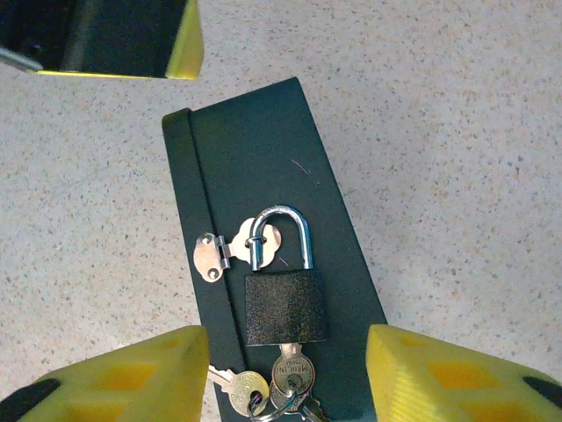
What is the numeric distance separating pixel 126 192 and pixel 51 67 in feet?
0.723

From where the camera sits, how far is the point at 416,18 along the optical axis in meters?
0.317

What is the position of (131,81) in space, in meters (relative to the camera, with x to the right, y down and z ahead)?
(-0.158, -0.139, 0.356)

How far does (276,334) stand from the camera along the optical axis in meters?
0.136

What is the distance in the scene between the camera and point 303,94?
181 mm

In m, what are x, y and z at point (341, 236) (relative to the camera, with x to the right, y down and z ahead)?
(0.027, 0.010, 0.158)

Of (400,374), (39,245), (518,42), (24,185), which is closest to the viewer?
(400,374)

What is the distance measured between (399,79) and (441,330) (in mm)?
211

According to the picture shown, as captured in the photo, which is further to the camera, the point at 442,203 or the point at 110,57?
the point at 442,203

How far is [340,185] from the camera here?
288 mm

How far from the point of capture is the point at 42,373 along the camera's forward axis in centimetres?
29.0

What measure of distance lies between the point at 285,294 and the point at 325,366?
34 mm

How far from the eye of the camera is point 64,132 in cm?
35.4

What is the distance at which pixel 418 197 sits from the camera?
0.274 meters

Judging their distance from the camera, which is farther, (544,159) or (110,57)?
(544,159)

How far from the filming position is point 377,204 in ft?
0.913

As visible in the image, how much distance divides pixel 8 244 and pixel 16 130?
12.7cm

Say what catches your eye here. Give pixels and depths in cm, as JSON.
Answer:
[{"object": "padlock", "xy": [279, 303], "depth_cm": 14.0}, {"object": "dark box", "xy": [263, 149], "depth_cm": 17.4}, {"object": "key", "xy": [293, 374], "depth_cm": 13.6}, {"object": "shackle", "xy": [303, 233], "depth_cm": 15.4}]
